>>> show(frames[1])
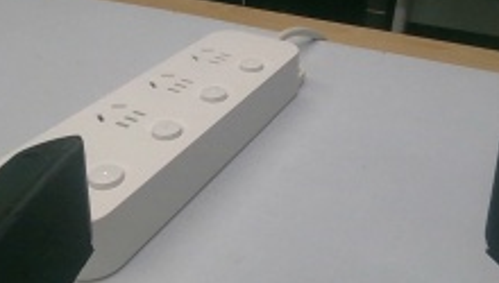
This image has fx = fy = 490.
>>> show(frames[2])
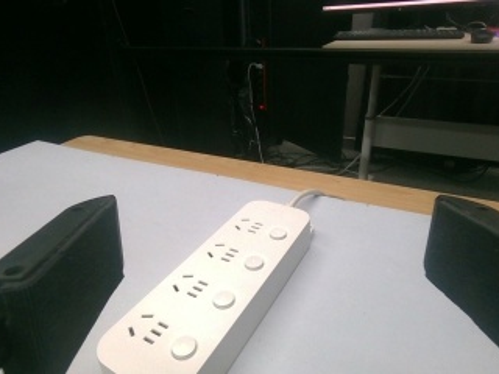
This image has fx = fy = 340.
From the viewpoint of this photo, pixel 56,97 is 103.5 cm away.
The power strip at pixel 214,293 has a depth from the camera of 23.4 cm.
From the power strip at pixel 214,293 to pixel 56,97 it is 105.0 cm.
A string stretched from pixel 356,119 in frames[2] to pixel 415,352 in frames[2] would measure 194.2 cm.
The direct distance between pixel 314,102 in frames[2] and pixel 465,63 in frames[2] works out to 106.5 cm.
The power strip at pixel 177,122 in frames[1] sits 24.4 cm from the camera.
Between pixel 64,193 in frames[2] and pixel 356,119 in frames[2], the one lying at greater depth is pixel 356,119 in frames[2].
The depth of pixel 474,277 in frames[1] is 20.8 cm.
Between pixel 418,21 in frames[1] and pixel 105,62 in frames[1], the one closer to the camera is pixel 105,62 in frames[1].
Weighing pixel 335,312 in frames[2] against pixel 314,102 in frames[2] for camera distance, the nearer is pixel 335,312 in frames[2].
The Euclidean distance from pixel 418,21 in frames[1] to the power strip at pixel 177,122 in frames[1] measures 165.6 cm.
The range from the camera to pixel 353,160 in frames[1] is 27.6 cm.
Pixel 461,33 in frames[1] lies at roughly 178.9 cm from the camera.
